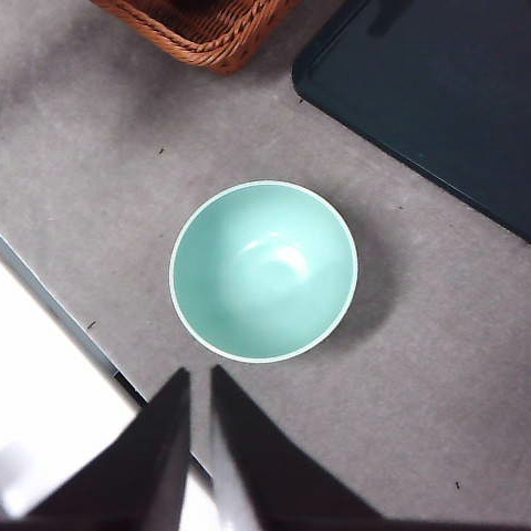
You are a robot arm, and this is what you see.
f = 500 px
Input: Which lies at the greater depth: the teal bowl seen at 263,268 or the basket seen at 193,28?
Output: It's the basket.
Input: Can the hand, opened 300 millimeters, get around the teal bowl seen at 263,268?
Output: yes
